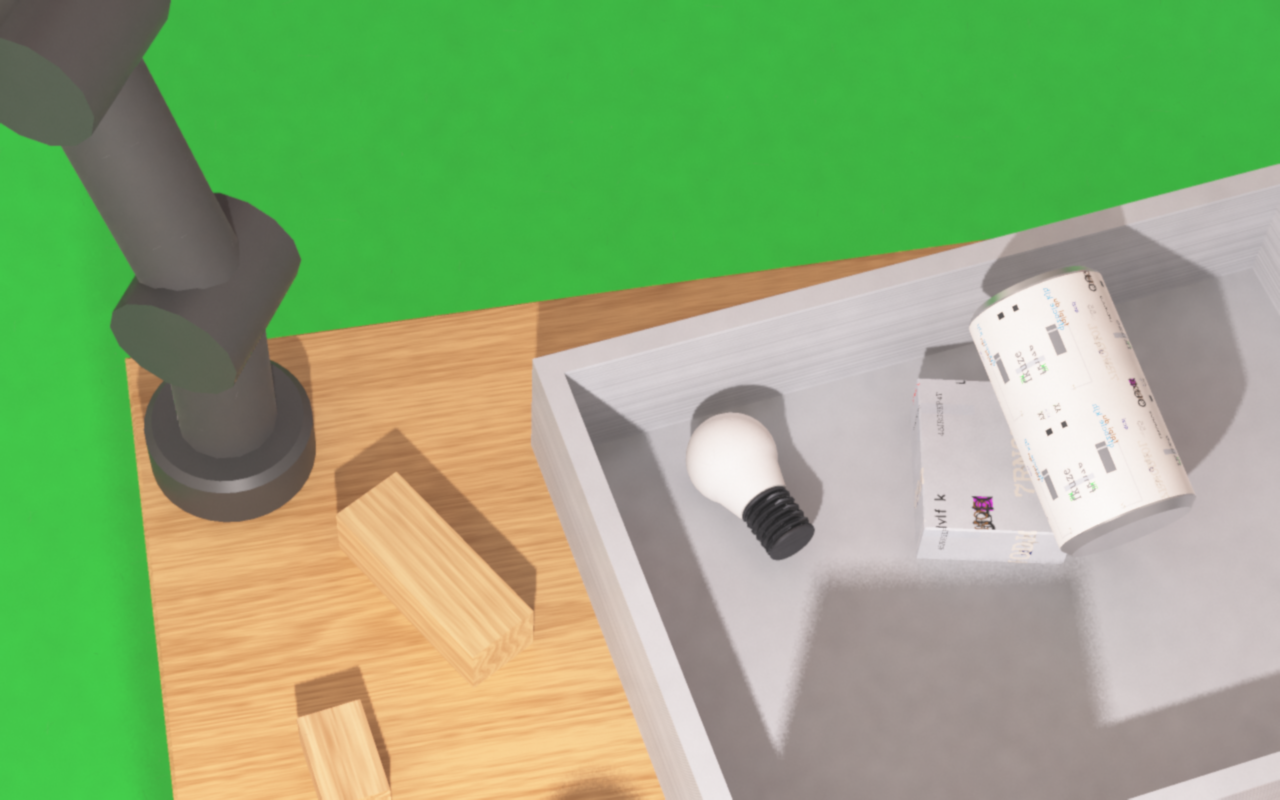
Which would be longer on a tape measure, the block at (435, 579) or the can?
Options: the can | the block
the can
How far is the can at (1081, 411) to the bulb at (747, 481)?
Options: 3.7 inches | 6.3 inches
6.3 inches
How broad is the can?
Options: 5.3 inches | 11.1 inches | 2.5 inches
2.5 inches
